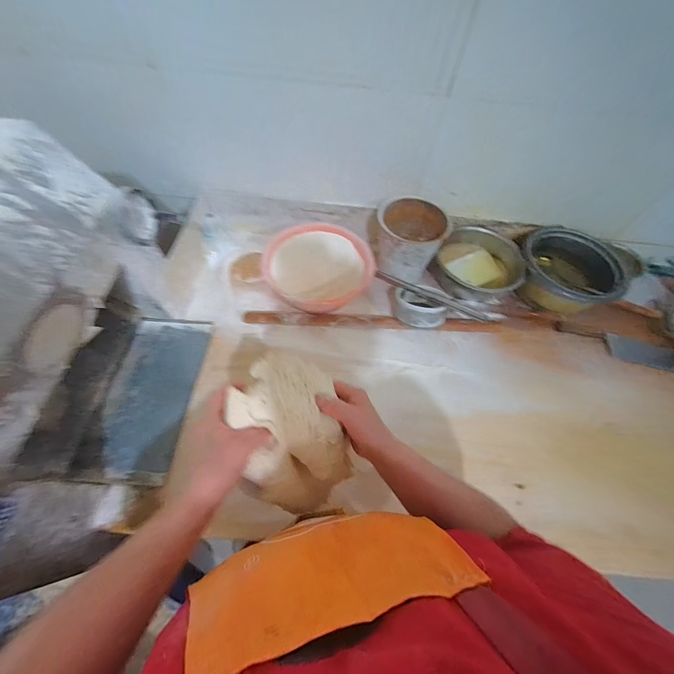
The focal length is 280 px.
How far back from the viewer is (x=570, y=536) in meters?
0.565

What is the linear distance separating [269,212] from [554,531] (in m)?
1.003

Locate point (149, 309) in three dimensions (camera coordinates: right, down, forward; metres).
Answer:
(-0.430, -0.063, 0.651)

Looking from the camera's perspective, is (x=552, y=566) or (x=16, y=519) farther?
(x=16, y=519)

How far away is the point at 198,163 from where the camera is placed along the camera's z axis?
728mm

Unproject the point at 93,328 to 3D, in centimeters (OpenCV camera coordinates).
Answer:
(-39.9, -1.4, 46.7)

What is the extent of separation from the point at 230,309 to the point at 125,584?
57.4 centimetres

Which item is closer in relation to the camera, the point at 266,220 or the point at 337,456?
the point at 337,456

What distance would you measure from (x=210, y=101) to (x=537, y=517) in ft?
3.818

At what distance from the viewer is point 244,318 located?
719 mm

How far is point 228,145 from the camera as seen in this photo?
2.375ft

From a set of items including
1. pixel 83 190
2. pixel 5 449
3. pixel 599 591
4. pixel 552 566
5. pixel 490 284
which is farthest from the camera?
pixel 490 284

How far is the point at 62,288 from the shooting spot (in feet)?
1.362

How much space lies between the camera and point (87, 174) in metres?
0.451

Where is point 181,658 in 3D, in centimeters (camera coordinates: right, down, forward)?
(-10.9, 22.5, 19.9)

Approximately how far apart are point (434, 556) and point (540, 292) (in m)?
0.644

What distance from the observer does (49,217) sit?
16.12 inches

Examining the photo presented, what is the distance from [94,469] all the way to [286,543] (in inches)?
19.41

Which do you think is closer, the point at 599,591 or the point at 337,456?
the point at 599,591

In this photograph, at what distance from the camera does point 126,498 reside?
0.529 metres

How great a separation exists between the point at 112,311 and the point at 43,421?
245mm

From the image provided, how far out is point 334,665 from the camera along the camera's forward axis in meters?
0.171

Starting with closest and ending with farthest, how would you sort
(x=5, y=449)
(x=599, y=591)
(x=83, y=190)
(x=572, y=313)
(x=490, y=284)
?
(x=599, y=591) < (x=5, y=449) < (x=83, y=190) < (x=572, y=313) < (x=490, y=284)
